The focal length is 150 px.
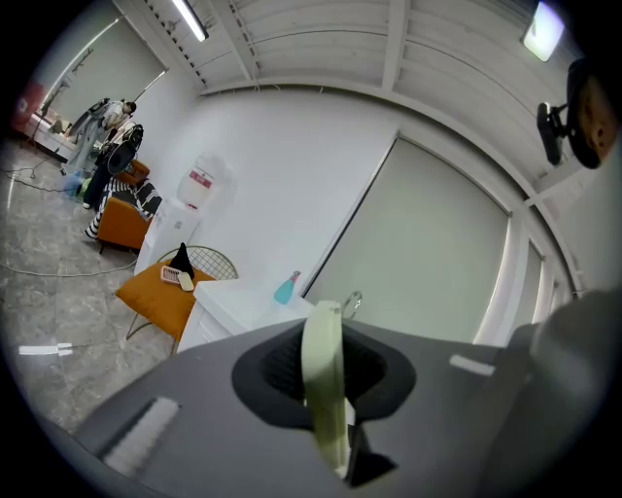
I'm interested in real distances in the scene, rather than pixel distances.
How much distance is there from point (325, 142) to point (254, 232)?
3.003ft

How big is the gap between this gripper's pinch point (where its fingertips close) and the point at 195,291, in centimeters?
48.1

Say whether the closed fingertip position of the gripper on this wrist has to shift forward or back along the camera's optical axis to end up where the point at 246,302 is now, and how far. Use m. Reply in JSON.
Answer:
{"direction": "forward", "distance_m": 0.385}

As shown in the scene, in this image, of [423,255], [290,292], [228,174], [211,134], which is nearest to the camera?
[290,292]

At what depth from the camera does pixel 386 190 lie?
106.5 centimetres

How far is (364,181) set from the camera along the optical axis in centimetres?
92.7

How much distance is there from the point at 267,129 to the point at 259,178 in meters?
0.64

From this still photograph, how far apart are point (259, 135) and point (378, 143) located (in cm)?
111.5

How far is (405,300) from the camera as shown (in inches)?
35.26

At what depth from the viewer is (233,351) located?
6.0 cm

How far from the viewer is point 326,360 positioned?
0.08 m

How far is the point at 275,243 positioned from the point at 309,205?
33.5 cm

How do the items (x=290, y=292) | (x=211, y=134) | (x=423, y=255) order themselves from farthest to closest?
(x=211, y=134), (x=423, y=255), (x=290, y=292)

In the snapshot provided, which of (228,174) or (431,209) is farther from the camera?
(228,174)

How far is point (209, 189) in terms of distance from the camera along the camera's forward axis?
103.9cm

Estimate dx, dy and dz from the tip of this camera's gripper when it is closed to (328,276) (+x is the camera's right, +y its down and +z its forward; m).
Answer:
(0.100, 0.150, 0.891)

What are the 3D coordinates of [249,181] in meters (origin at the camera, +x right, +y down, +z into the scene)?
(-0.520, -0.537, 1.074)

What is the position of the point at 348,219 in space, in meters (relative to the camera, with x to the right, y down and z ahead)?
(0.245, -0.197, 1.000)

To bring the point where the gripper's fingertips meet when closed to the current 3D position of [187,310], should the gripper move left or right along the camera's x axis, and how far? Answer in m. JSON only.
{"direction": "left", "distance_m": 0.583}

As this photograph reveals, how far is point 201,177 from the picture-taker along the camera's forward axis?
0.93 m

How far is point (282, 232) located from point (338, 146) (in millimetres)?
820

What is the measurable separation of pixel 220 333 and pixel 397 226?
119.8cm

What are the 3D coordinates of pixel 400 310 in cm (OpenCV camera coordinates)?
(60.9, 44.2, 88.6)

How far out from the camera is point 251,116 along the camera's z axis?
1.31 m

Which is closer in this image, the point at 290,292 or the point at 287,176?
the point at 290,292

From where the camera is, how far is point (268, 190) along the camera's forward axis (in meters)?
1.03

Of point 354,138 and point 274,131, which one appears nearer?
point 354,138
